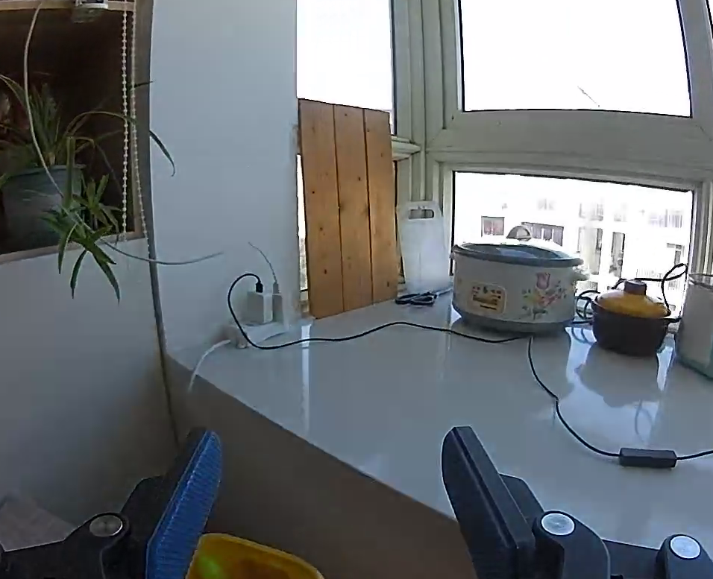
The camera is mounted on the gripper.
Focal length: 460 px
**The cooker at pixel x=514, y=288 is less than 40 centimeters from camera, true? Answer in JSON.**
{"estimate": false}

